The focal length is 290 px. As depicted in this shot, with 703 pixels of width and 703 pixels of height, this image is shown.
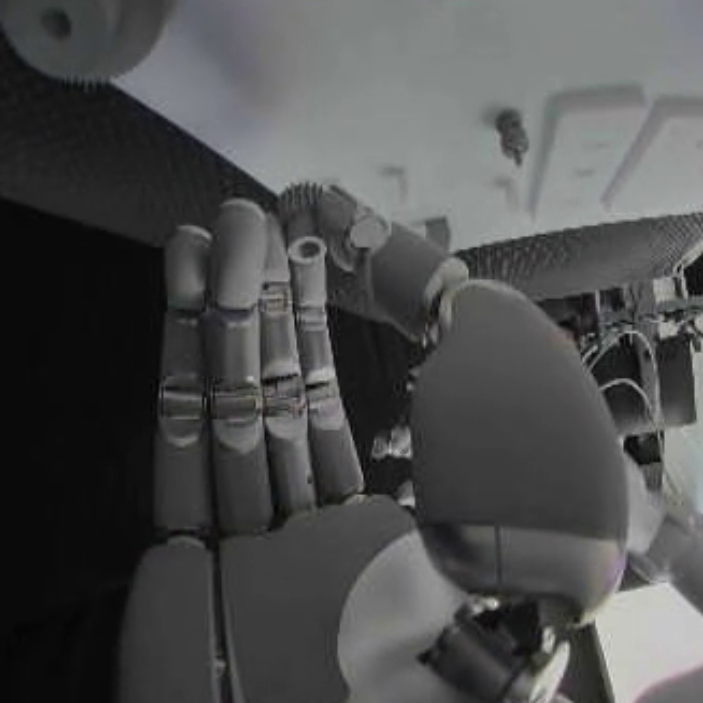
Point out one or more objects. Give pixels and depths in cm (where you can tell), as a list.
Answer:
- small peg (512,138): 10.9 cm
- board (504,11)

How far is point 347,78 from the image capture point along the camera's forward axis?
0.317 feet

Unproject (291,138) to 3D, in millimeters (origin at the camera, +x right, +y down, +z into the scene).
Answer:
(-31, -84, 127)

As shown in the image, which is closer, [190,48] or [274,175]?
[190,48]

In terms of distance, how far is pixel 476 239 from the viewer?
0.842ft

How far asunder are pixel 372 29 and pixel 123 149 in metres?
0.131

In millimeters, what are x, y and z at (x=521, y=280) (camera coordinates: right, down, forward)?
(277, -91, 417)

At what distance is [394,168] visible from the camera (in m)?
0.156

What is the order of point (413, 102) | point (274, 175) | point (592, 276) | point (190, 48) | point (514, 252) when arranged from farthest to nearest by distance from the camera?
point (592, 276) > point (514, 252) > point (274, 175) > point (413, 102) > point (190, 48)

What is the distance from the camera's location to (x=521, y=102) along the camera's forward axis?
10.1 cm

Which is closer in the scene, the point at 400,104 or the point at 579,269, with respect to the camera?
the point at 400,104

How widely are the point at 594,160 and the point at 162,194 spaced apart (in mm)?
272

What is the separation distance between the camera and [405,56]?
8.7 cm

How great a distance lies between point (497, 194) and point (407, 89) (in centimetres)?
11.4

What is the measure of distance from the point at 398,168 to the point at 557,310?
1.404 m

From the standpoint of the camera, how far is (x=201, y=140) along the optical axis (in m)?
0.118

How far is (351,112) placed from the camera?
11.4 centimetres

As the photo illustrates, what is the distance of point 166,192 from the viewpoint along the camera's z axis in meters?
0.151
